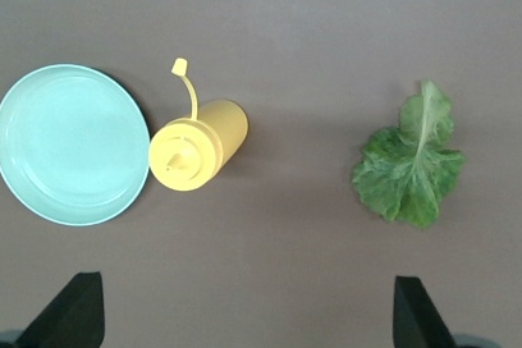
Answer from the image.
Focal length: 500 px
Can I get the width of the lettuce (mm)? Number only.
108

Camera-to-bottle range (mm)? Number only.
429

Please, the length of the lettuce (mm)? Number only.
156

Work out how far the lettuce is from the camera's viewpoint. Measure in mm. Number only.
563

